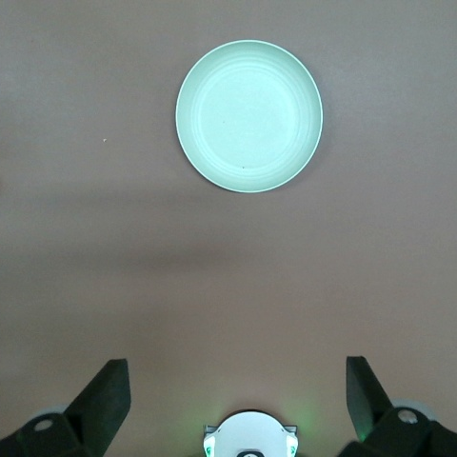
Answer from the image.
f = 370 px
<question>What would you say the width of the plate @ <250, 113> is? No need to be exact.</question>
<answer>Maybe 9 inches.</answer>
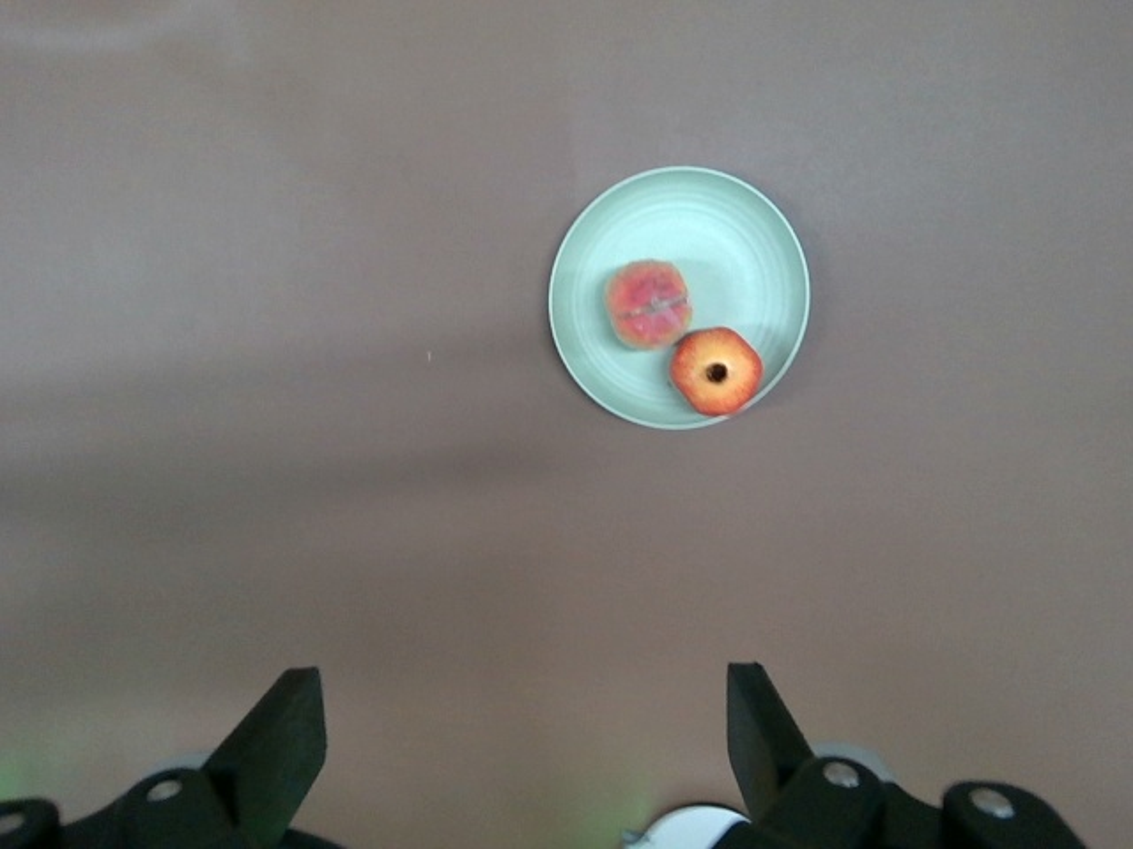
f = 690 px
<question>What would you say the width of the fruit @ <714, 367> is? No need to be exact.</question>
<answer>Maybe 3 inches.</answer>
